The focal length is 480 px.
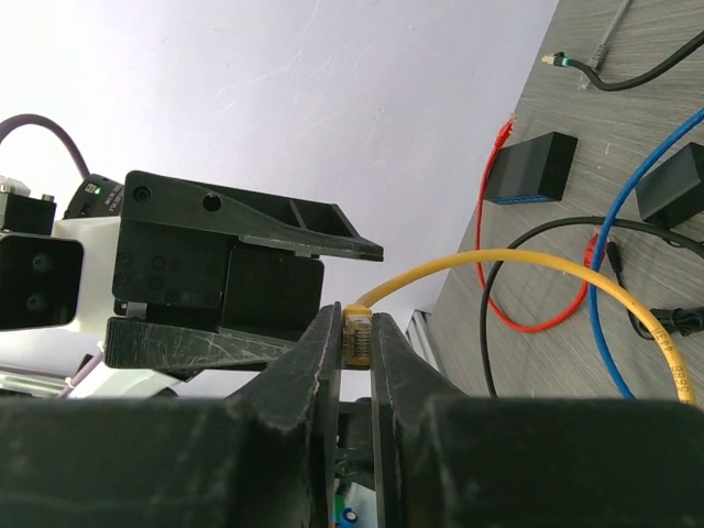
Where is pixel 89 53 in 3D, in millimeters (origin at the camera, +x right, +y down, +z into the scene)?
(-354, -285, 649)

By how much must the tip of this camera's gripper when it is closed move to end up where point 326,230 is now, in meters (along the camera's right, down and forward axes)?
(-0.014, -0.034, 0.085)

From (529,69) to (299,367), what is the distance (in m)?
0.707

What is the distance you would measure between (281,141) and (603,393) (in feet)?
1.773

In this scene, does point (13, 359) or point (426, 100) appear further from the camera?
point (13, 359)

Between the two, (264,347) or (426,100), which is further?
(426,100)

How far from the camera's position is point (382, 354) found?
102mm

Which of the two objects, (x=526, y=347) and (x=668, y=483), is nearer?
(x=668, y=483)

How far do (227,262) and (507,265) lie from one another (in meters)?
0.404

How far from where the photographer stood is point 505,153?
1.877 feet

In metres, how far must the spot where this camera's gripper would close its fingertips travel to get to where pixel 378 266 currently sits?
0.650

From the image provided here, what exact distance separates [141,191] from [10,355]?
808 mm

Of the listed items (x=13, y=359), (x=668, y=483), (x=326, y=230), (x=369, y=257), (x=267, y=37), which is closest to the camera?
(x=668, y=483)

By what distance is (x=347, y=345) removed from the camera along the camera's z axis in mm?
128

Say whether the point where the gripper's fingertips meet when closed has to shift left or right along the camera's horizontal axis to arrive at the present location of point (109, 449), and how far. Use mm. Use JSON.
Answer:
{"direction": "left", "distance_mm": 18}

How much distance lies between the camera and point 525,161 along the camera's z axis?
0.520 meters

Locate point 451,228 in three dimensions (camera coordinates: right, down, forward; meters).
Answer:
(0.163, -0.058, 0.771)

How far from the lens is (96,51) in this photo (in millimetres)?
649

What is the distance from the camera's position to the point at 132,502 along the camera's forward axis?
0.031 metres

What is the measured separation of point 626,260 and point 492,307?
0.198 m

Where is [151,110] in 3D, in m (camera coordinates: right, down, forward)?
(-0.285, -0.218, 0.683)

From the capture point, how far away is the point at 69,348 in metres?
0.835

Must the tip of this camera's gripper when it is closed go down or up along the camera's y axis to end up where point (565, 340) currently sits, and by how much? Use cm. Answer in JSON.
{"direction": "down", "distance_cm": 5.0}

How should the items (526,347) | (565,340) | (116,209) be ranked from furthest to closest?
(526,347)
(565,340)
(116,209)

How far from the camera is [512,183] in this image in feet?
1.753

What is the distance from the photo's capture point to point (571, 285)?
42.5cm

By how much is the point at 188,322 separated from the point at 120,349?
0.100ft
